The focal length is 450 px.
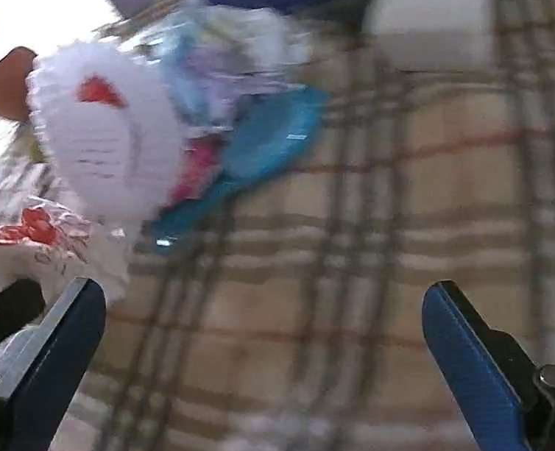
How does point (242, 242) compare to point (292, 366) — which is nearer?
point (292, 366)

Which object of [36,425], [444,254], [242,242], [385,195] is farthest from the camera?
[242,242]

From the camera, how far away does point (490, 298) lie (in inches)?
5.06

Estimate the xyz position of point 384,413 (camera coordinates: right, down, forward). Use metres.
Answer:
(0.031, 0.055, 0.122)

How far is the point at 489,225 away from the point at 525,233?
1.3cm

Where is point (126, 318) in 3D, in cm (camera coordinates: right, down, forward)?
(-6.9, 4.4, 20.0)

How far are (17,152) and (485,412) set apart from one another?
17.74 inches

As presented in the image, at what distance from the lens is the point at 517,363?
0.258 feet

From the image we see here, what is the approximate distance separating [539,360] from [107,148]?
0.17 meters

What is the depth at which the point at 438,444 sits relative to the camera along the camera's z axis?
0.359 ft

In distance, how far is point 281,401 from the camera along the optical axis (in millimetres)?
142

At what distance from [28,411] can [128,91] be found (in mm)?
134

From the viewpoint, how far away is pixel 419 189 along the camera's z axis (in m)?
0.16

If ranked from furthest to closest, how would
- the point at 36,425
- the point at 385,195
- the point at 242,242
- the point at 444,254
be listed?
the point at 242,242 > the point at 385,195 > the point at 444,254 > the point at 36,425

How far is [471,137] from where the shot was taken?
6.12 inches

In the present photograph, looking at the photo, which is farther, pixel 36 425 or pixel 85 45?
pixel 85 45

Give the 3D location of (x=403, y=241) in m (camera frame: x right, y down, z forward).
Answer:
(0.044, 0.006, 0.156)

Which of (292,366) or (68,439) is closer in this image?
(292,366)

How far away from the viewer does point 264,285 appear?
0.567 feet

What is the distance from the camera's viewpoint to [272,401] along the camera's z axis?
0.472 feet

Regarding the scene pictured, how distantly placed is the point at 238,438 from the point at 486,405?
89mm

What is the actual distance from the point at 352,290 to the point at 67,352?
0.10 m

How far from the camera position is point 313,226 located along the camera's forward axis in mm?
178
